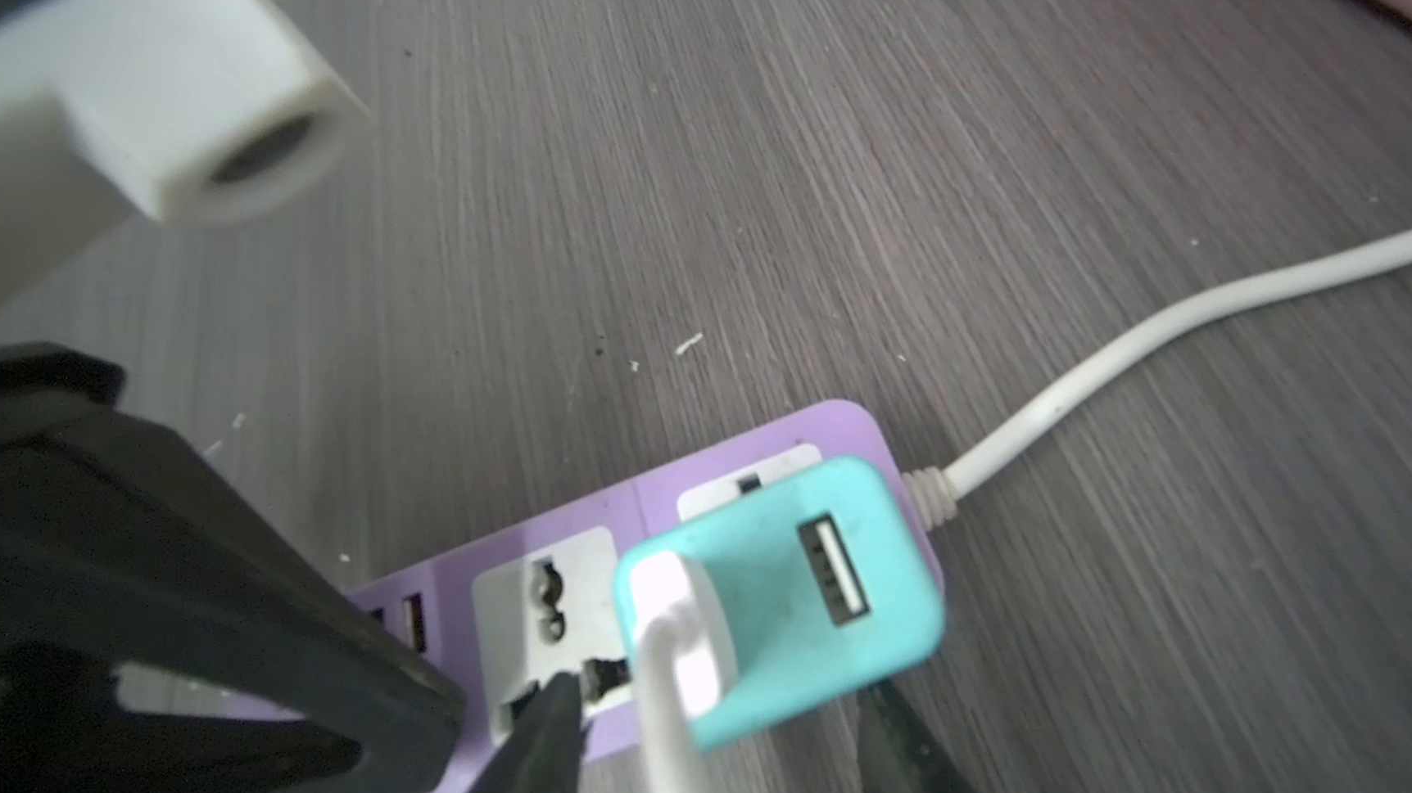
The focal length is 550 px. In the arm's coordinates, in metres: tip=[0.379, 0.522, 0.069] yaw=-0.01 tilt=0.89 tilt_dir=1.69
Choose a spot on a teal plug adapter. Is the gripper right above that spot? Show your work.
Teal plug adapter: at (810, 557)
Where the gripper would land: (742, 696)
Gap right in the image ≈ 0.013 m
Gap up in the image ≈ 0.021 m
Image right, in the arm's axes = (cos(yaw), sin(yaw)) = (cos(-0.01), sin(-0.01)) = (1.000, -0.010)
Image up, in the arm's axes = (-sin(yaw), cos(yaw)) = (0.010, 1.000)
Move = gap right · image right + gap up · image up = 0.013 · (1.000, -0.010) + 0.021 · (0.010, 1.000) = (0.013, 0.021) m
Goal = tip + move = (0.379, 0.522) + (0.013, 0.021) = (0.392, 0.543) m
Distance to move = √(0.013² + 0.021²) = 0.025 m
Lined up (within 0.02 m)? 0.025 ≥ 0.02, so no
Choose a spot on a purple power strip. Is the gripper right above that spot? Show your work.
Purple power strip: at (635, 506)
Where the gripper would land: (742, 696)
Gap right in the image ≈ -0.024 m
Gap up in the image ≈ 0.033 m
Image right, in the arm's axes = (cos(yaw), sin(yaw)) = (cos(-0.01), sin(-0.01)) = (1.000, -0.010)
Image up, in the arm's axes = (-sin(yaw), cos(yaw)) = (0.010, 1.000)
Move = gap right · image right + gap up · image up = -0.024 · (1.000, -0.010) + 0.033 · (0.010, 1.000) = (-0.024, 0.033) m
Goal = tip + move = (0.379, 0.522) + (-0.024, 0.033) = (0.355, 0.555) m
Distance to move = √((-0.024)² + 0.033²) = 0.041 m
Lined up (within 0.02 m)? 0.041 ≥ 0.02, so no
